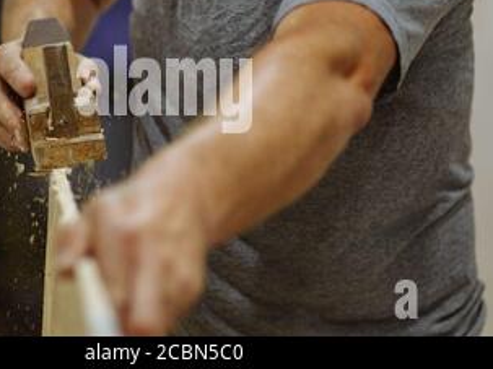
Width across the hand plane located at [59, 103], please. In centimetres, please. 7 cm wide.
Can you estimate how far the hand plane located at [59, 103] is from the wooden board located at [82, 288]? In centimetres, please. That's roughly 40 cm.
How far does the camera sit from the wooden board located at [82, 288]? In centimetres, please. About 113 cm from the camera.
